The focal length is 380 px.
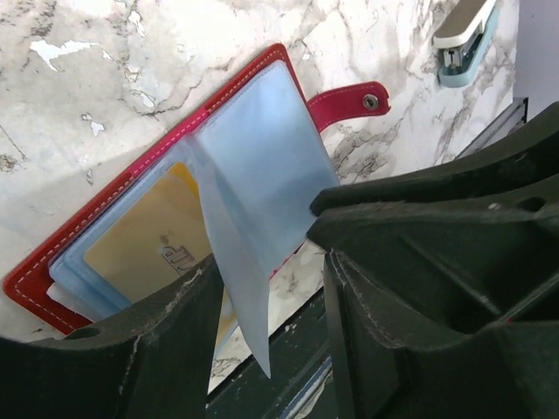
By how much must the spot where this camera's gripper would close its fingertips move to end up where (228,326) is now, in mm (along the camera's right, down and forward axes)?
(-25, 40, 48)

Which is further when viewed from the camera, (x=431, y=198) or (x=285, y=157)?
(x=285, y=157)

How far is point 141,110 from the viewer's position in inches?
5.97

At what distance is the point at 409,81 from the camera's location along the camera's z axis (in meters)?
0.313

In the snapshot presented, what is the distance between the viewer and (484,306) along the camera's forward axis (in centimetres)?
14.7

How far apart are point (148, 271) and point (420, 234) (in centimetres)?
11.0

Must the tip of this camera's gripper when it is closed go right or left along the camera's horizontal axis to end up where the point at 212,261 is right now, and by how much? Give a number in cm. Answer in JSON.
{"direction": "left", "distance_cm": 2.2}

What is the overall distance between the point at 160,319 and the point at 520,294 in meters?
0.130

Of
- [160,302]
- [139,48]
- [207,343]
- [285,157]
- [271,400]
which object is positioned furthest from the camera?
[271,400]

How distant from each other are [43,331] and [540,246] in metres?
0.188

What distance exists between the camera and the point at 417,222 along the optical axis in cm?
14.5

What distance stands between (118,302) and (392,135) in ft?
0.798

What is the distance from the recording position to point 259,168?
192mm

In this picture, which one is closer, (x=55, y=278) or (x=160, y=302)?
(x=160, y=302)

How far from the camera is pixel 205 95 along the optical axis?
0.565 feet

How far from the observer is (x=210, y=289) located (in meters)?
0.122

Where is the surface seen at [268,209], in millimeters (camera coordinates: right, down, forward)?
(-6, 0, 200)

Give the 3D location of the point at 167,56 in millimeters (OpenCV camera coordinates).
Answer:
(-46, -62, 156)

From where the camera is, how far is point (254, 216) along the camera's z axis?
0.640 feet

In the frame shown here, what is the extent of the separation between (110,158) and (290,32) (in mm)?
118

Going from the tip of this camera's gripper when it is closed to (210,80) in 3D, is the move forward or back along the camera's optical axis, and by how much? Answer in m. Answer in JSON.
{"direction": "forward", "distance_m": 0.024}

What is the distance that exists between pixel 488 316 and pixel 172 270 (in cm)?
13.1

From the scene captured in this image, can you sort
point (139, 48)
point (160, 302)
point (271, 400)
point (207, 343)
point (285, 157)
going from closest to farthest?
point (160, 302), point (207, 343), point (139, 48), point (285, 157), point (271, 400)

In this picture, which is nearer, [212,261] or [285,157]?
[212,261]

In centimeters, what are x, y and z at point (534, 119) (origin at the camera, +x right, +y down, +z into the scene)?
(11.5, -4.1, 16.5)

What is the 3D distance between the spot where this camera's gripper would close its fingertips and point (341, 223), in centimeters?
3.0

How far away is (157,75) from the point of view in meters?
0.154
